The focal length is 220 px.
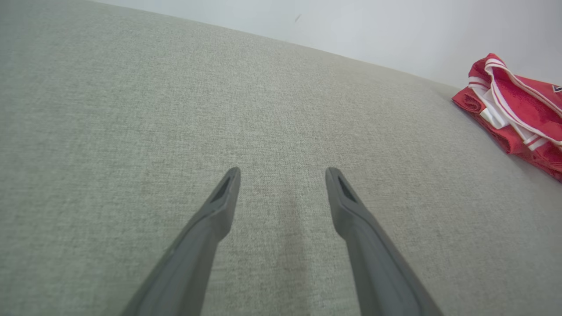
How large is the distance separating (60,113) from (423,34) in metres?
0.736

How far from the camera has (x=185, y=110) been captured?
5.96 inches

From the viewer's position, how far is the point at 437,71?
2.128ft

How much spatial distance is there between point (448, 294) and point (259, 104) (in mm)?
184

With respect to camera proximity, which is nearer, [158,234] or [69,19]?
[158,234]

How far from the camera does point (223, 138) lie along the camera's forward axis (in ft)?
0.474

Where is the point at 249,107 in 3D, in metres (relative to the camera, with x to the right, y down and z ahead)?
(-0.023, -0.036, 0.172)

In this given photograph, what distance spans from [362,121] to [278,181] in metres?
0.118

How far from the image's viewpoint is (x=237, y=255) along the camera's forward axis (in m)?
0.104

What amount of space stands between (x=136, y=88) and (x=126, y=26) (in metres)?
0.119

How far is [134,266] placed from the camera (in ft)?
0.295

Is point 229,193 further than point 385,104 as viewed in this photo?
No

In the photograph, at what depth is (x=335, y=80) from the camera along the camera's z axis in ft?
0.833

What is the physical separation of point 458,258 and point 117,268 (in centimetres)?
20.3

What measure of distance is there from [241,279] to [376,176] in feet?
0.389

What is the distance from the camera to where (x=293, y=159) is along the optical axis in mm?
150

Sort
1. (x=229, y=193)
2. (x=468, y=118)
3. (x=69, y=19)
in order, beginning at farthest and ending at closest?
(x=468, y=118)
(x=69, y=19)
(x=229, y=193)

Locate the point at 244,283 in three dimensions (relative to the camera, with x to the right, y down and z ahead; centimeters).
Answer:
(-1.5, 6.1, 9.8)

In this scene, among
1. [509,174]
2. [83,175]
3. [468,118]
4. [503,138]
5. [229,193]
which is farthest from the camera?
[468,118]

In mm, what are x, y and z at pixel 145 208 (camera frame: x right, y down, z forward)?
(-65, 28, 105)

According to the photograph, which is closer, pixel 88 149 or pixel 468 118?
pixel 88 149

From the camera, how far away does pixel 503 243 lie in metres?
0.166

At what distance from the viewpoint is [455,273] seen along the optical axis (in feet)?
0.445
